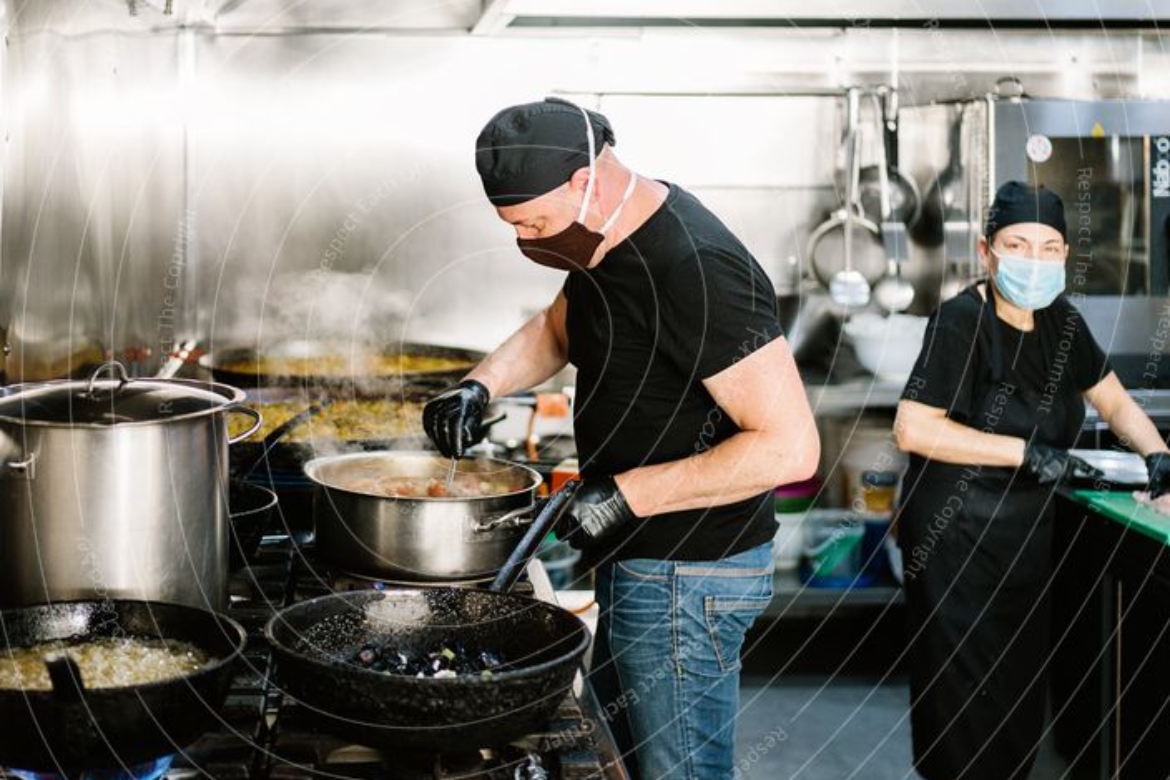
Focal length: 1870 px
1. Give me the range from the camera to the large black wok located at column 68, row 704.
196.6 cm.
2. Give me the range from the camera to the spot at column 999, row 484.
354.5 cm.
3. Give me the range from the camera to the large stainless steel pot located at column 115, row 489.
228.6 cm.
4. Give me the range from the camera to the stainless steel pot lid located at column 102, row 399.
236.5 cm.
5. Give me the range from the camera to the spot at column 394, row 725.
210.9 cm.
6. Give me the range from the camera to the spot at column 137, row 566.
234.4 cm.
